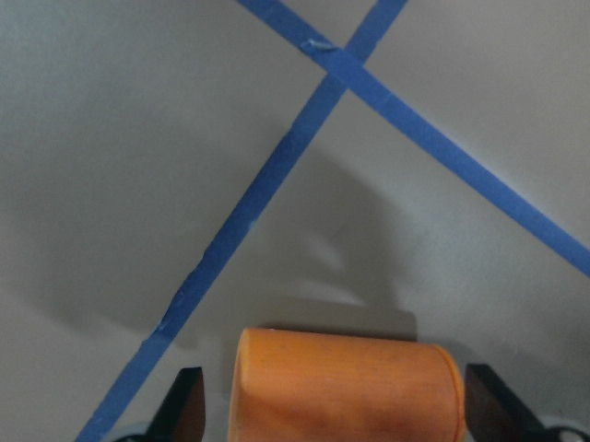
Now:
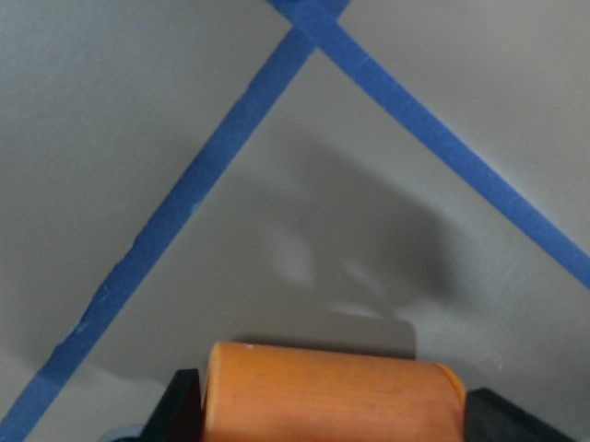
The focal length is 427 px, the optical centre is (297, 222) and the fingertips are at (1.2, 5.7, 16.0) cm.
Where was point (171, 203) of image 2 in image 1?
[232, 221]
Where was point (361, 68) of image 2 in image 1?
[386, 103]
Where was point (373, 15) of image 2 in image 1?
[393, 59]
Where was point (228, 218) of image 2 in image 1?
[278, 232]
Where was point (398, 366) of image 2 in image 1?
[397, 344]
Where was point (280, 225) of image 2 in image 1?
[321, 235]
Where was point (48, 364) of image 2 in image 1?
[138, 354]
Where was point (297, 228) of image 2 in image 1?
[335, 237]
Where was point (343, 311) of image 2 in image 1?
[366, 305]
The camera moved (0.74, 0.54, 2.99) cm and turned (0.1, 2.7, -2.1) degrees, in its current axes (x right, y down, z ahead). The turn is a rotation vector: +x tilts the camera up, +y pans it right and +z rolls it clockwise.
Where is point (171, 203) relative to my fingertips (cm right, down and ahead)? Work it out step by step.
Same point in image 1: (232, 221)
Lens distortion: small
With the camera's turn undone = (232, 221) rotated by (-0.1, -2.7, 2.1) degrees = (211, 219)
Shift in x = 211 - 171 = 40 px
Pixels from centre = 211 - 297 = -86 px
Depth = (focal length * move right - pixels from centre * move ahead) / shift = (427 * 0.74 - (-86) * 2.99) / 40 = (315.98 - (-257.14)) / 40 = 573.12 / 40 = 14.3 cm
Right of the camera = (x - centre x) * depth / focal length = (171 - 297) * 14.3 / 427 = -4.2 cm
Down from the camera = (y - centre y) * depth / focal length = (203 - 222) * 14.3 / 427 = -0.6 cm
Offset = (right, down, depth) - fingertips = (-4.2, -0.6, 14.3) - (1.2, 5.7, 16.0) = (-5.4, -6.3, -1.7) cm
Is that point where the fingertips would close? no
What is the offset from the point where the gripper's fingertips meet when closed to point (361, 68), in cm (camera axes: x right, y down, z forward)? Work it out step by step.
Same point in image 1: (386, 103)
Lens distortion: small
With the camera's turn undone = (386, 103) rotated by (-0.1, -2.7, 2.1) degrees = (369, 108)
Shift in y = 108 - 68 = 40 px
Pixels from centre = 108 - 222 = -114 px
Depth = (focal length * move down - pixels from centre * move ahead) / shift = (427 * 0.54 - (-114) * 2.99) / 40 = (230.58 - (-340.86)) / 40 = 571.44 / 40 = 14.3 cm
Right of the camera = (x - centre x) * depth / focal length = (361 - 297) * 14.3 / 427 = 2.1 cm
Down from the camera = (y - centre y) * depth / focal length = (68 - 222) * 14.3 / 427 = -5.2 cm
Offset = (right, down, depth) - fingertips = (2.1, -5.2, 14.3) - (1.2, 5.7, 16.0) = (0.9, -10.9, -1.7) cm
Is that point where the fingertips would close? no
